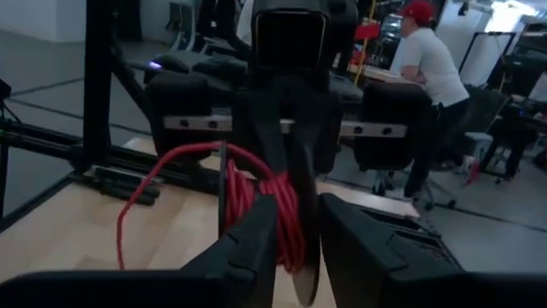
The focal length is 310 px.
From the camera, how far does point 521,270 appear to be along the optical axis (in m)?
2.314

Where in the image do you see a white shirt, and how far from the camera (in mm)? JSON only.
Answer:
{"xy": [429, 60], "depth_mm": 2395}

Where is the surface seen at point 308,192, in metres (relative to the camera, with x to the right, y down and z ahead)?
(0.012, 0.014, 0.112)

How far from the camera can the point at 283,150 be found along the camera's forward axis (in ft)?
0.559

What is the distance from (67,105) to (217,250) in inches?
134.36

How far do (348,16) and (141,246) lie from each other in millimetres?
418

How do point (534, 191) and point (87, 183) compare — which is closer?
point (87, 183)

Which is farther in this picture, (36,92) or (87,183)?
(36,92)

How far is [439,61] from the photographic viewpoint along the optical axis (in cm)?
237.9

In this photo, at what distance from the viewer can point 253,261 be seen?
2.41 inches

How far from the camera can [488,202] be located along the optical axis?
341.2 cm

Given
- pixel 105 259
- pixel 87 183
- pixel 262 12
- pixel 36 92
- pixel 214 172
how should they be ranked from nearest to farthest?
pixel 262 12 → pixel 105 259 → pixel 87 183 → pixel 214 172 → pixel 36 92

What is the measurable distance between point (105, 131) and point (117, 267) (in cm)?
30.3

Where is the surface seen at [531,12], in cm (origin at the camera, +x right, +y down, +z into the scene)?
(357.2, -196.9, 434.9)

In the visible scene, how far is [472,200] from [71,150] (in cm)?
377.9

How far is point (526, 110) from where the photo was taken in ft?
12.442

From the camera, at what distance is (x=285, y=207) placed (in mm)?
112

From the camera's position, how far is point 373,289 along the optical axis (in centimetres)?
6.5
